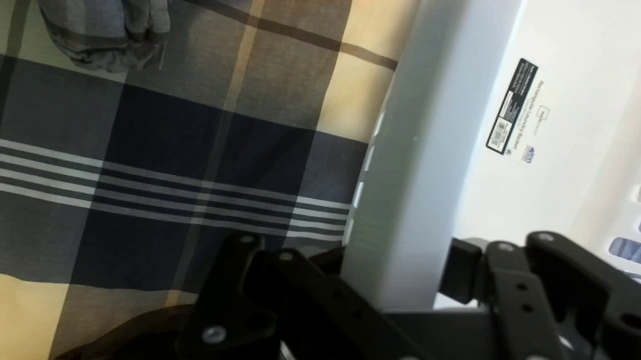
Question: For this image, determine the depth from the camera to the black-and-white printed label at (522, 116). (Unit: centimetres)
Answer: Estimated at 37.3 centimetres.

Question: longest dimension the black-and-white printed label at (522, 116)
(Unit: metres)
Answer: Roughly 0.094 metres at its longest.

